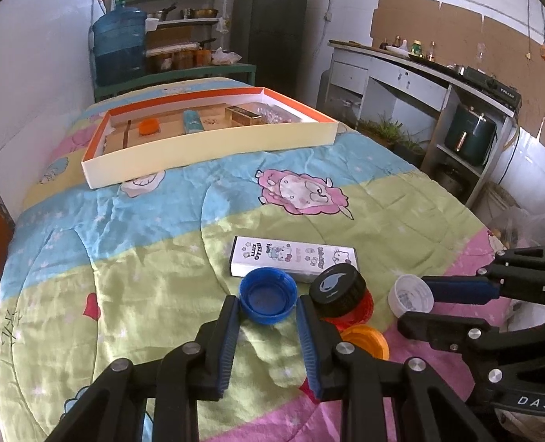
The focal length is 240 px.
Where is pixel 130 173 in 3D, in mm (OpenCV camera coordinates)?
(-137, -49, 203)

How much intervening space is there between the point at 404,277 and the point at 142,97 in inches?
26.81

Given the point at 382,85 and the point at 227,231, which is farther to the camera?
the point at 382,85

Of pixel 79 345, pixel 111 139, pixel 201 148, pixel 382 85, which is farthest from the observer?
pixel 382 85

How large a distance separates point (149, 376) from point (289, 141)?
0.264 m

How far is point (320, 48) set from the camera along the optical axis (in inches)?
75.02

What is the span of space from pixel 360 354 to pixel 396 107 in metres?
1.765

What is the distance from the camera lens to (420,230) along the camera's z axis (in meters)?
0.192

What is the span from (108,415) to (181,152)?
0.222 m

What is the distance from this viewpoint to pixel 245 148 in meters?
0.252

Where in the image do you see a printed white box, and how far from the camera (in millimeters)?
[294, 255], 143 millimeters

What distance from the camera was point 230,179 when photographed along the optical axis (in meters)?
0.216

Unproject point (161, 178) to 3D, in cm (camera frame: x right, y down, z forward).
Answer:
(-10.5, -4.2, 20.9)

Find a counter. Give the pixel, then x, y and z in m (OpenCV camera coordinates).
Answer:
(409, 73), at (0.701, -0.778, 0.917)

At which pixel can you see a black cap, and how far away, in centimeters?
[337, 290], 11.0 centimeters

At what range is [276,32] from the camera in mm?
1718

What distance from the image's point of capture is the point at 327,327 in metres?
0.090

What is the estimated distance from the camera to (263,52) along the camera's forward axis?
1821 millimetres

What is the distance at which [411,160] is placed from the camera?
1136 millimetres

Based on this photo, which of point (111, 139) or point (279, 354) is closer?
point (279, 354)

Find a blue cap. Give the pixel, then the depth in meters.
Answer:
(268, 296), 0.124 meters

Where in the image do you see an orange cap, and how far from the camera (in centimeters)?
(149,126), 27.6 centimeters
